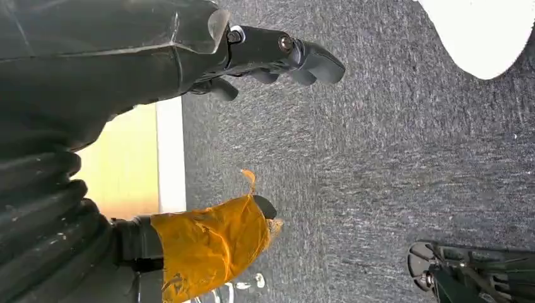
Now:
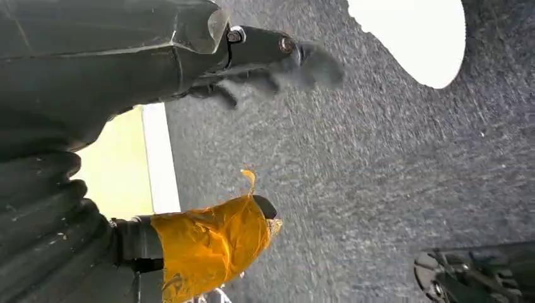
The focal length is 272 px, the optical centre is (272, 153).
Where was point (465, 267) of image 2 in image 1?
[461, 264]
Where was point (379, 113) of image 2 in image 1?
[406, 95]
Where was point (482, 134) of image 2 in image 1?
[515, 135]
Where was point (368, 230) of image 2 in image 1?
[369, 211]
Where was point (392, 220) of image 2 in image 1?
[396, 206]
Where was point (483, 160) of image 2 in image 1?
[508, 163]
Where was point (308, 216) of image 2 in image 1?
[311, 187]
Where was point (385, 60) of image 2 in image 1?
[426, 37]
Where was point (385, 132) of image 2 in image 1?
[408, 116]
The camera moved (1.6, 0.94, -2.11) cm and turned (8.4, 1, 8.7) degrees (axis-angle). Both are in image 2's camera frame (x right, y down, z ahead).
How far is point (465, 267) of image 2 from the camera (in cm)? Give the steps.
Match in image 1: (461, 264)
Lens distortion: small
With the camera's turn undone = (461, 264) rotated by (-8.4, -1, -8.7) degrees = (485, 280)
Shift in x = 485 − 465 = 20 px
Pixels from centre = 485 − 272 = 213 px
Depth = (focal length × move right − pixels from centre × move ahead) / shift = (272 × 1.6 − 213 × (-2.11)) / 20 = (435.2 − (-449.43)) / 20 = 884.63 / 20 = 44.2 cm
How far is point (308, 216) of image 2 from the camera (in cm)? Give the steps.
Match in image 1: (311, 187)
Lens distortion: small
With the camera's turn undone = (311, 187) rotated by (-8.4, -1, -8.7) degrees = (315, 222)
Shift in x = 315 − 308 = 7 px, too small to triangulate
Depth ≈ 71.3 cm
